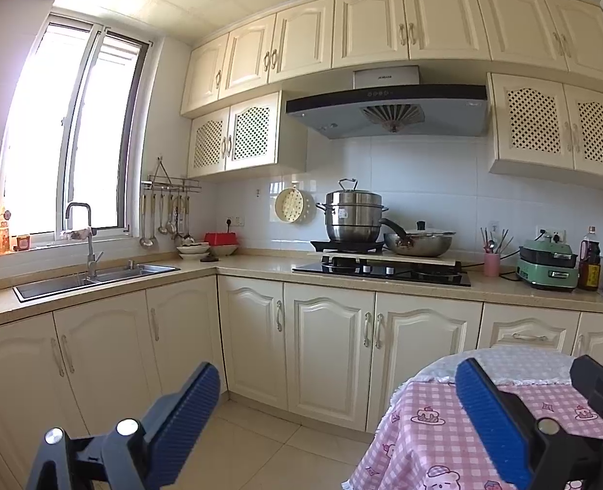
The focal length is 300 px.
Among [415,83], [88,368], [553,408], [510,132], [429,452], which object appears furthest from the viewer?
[415,83]

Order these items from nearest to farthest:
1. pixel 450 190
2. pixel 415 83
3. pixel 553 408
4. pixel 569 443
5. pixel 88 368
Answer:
pixel 569 443
pixel 553 408
pixel 88 368
pixel 415 83
pixel 450 190

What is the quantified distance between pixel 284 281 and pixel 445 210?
3.000 feet

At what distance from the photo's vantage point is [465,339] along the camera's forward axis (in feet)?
3.035

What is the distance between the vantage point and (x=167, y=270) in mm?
1329

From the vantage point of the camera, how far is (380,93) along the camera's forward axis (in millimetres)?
1116

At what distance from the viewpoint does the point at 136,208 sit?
1646 mm

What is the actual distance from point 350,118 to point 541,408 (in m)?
1.424

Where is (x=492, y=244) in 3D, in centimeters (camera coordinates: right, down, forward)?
(91.9, -2.8, 124.6)

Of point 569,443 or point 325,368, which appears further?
point 325,368

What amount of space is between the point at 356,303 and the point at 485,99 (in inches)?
38.31

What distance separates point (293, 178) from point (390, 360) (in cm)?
128.0

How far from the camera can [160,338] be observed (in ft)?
3.818

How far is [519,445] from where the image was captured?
0.054 meters

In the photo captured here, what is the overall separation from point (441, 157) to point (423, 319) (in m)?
0.942

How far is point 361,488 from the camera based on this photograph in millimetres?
464

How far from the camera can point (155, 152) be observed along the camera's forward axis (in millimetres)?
1716

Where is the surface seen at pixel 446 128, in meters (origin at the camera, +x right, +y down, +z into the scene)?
(0.722, -0.626, 1.343)

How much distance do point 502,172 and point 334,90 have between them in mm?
1001

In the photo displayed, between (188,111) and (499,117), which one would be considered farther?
(188,111)

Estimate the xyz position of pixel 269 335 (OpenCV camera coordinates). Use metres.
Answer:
(-0.153, 0.415, 1.350)

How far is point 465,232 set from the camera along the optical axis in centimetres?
140.1

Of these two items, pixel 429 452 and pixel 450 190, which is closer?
pixel 429 452
